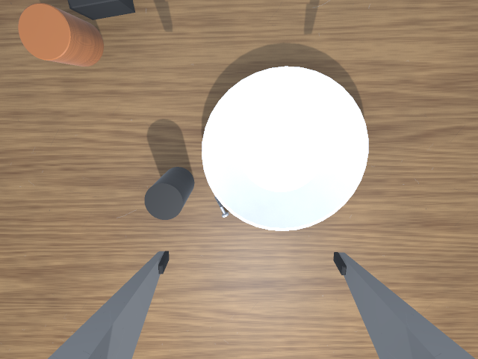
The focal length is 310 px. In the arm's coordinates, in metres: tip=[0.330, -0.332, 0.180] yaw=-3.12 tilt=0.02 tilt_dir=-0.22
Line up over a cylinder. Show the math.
Cylinder: at (169, 194)
Going straight down, the gripper lands at: (248, 181)
Offset right in the image ~ -0.065 m
Offset up in the image ~ 0.003 m
Image right, in the arm's axes = (cos(yaw), sin(yaw)) = (cos(-3.12), sin(-3.12)) = (-1.000, -0.022)
Image up, in the arm's axes = (-sin(yaw), cos(yaw)) = (0.022, -1.000)
Move = offset right * image right + offset up * image up = -0.065 * (-1.000, -0.022) + 0.003 * (0.022, -1.000) = (0.065, -0.002) m
Goal = tip + move = (0.330, -0.332) + (0.065, -0.002) = (0.395, -0.334) m
Length of the move = sqrt(0.065**2 + (-0.002)**2) = 0.065 m
Already lined up (within 0.02 m)? 0.065 >= 0.02, so no
